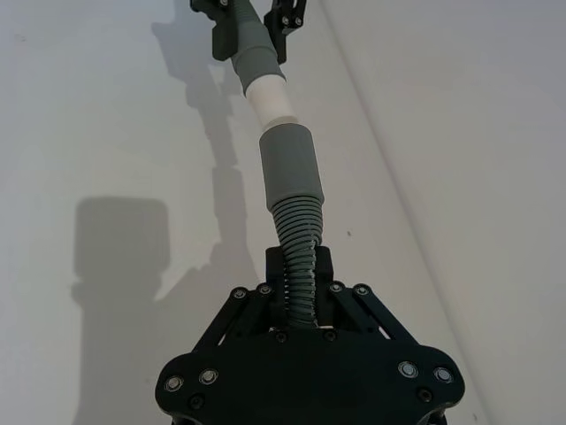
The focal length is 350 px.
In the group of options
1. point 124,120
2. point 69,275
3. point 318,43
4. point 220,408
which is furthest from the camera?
point 318,43

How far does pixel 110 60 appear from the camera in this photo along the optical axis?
295mm

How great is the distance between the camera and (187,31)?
0.360m

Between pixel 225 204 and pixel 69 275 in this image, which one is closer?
pixel 69 275

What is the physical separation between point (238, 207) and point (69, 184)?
5.14 inches

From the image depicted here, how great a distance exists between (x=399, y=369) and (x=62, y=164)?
0.249 metres

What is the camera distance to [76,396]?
19.9cm

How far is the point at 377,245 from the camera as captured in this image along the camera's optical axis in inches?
15.92

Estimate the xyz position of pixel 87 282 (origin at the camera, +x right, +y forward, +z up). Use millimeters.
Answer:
(-128, 223, -45)

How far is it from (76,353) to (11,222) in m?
0.089

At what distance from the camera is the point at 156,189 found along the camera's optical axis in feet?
0.900

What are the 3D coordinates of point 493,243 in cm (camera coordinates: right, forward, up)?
(28.1, 46.6, -4.1)

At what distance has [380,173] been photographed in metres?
0.472

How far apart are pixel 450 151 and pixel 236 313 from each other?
0.467m

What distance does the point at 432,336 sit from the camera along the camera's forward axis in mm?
401

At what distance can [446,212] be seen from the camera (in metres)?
0.512

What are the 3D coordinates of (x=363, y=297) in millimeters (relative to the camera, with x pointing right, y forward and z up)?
(32, 144, -35)

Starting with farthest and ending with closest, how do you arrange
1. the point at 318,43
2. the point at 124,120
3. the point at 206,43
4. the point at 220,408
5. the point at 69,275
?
1. the point at 318,43
2. the point at 206,43
3. the point at 124,120
4. the point at 69,275
5. the point at 220,408

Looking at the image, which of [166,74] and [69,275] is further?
[166,74]

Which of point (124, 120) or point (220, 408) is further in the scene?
point (124, 120)

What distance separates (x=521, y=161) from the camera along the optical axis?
1.428 feet

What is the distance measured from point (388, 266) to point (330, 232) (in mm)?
90

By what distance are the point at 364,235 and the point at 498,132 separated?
238mm
